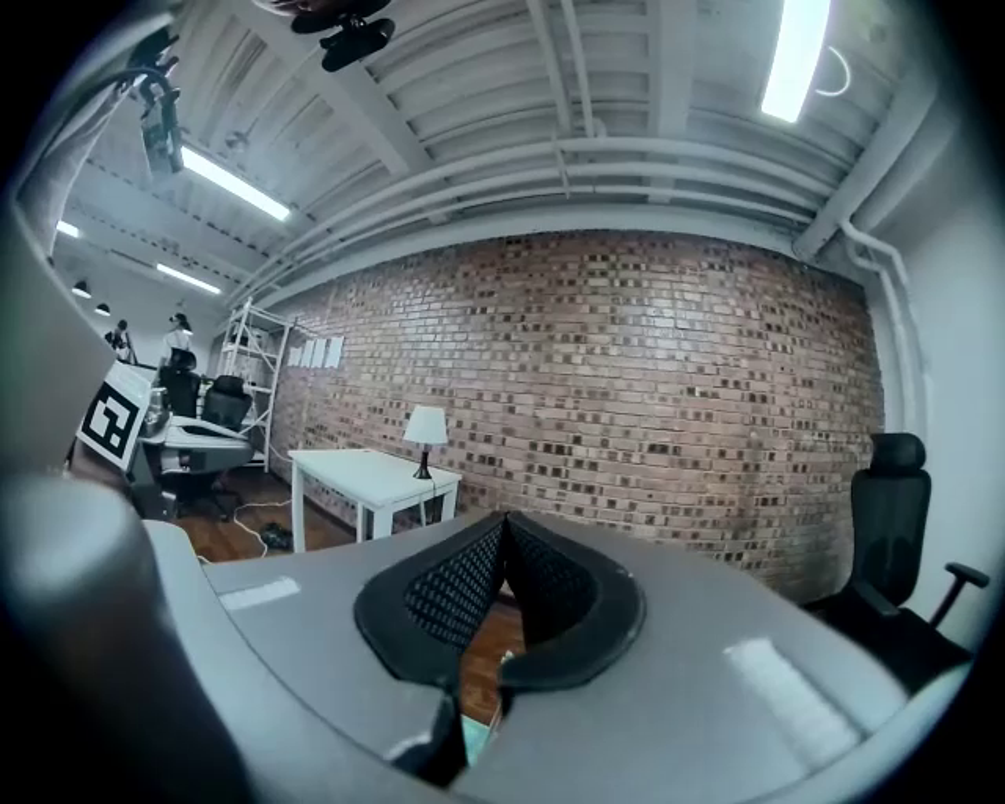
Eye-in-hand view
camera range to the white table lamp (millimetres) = 1091
